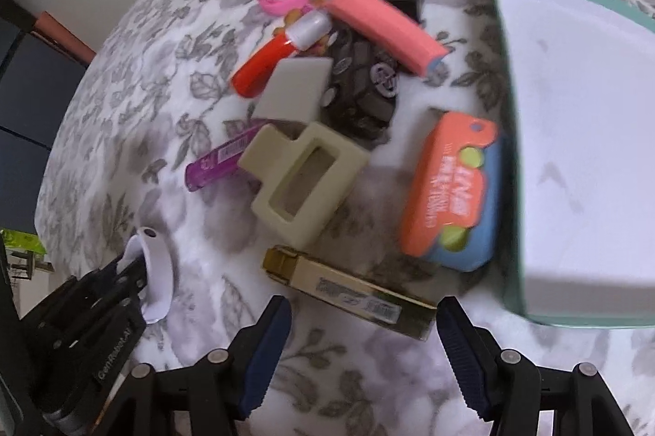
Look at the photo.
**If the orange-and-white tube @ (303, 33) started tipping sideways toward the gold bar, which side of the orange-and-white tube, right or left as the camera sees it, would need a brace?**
Right

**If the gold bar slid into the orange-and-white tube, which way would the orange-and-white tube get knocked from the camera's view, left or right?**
Left

